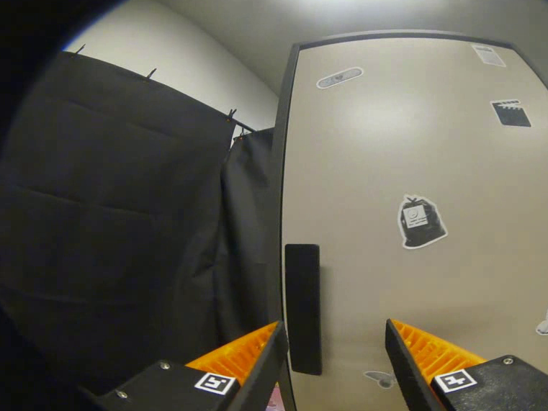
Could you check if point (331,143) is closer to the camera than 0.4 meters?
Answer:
yes
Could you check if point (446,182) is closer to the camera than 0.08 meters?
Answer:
no
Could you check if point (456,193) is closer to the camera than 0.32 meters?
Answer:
yes
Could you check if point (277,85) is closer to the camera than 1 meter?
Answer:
no
